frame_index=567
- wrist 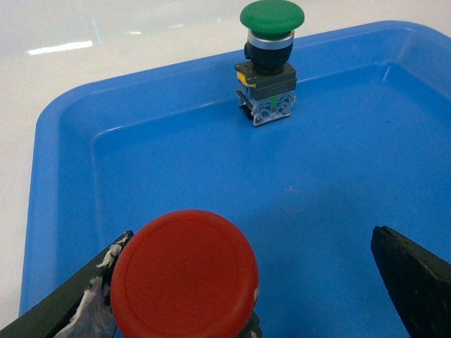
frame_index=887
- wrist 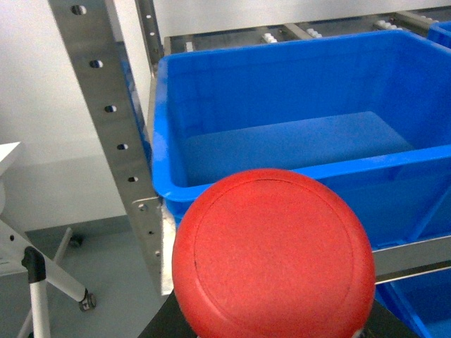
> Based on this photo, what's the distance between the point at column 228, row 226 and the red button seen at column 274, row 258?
0.012 m.
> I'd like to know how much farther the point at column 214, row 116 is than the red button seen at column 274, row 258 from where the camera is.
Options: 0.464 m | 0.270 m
0.464 m
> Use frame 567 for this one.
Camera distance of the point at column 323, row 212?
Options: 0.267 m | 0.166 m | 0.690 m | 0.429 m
0.166 m
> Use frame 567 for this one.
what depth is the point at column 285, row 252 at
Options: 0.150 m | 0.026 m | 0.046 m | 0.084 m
0.150 m
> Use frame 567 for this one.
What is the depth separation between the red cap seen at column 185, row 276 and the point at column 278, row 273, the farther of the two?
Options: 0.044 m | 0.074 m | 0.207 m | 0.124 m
0.074 m
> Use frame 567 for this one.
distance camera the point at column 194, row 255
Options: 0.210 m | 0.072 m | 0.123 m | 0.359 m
0.072 m
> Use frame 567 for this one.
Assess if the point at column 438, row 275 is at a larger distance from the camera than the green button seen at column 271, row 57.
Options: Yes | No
No
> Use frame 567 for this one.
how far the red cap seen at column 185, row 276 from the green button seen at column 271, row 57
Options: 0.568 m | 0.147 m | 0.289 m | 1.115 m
0.147 m
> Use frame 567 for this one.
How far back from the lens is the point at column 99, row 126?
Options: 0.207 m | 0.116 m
0.207 m
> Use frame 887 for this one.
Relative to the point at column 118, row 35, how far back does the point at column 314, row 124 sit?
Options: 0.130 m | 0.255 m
0.255 m
